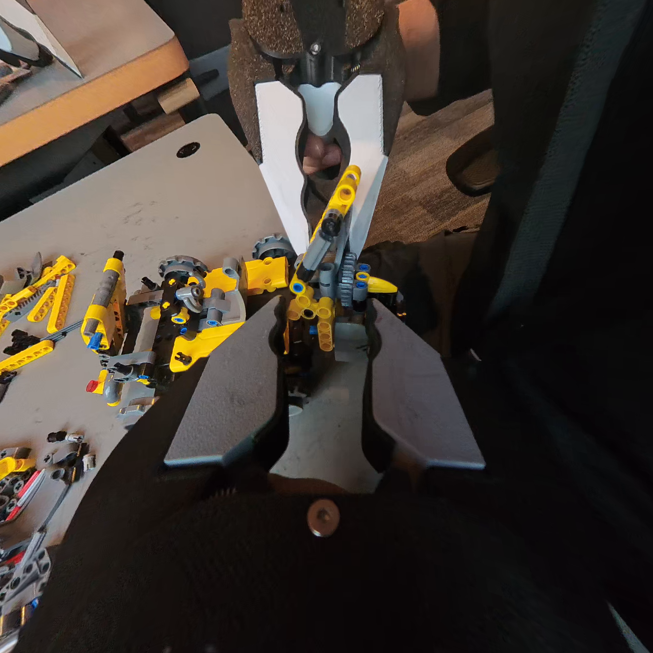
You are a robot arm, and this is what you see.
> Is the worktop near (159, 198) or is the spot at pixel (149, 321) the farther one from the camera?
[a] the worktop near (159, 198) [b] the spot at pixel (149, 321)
a
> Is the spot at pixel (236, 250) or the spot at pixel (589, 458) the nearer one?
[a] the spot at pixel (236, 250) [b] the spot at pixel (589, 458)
b
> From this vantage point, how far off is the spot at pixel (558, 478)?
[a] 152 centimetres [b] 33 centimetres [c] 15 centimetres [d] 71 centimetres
c
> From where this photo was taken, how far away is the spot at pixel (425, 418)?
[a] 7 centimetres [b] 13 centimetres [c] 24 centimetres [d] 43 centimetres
a
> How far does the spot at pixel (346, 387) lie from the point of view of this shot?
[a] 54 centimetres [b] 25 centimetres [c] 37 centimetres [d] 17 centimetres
d
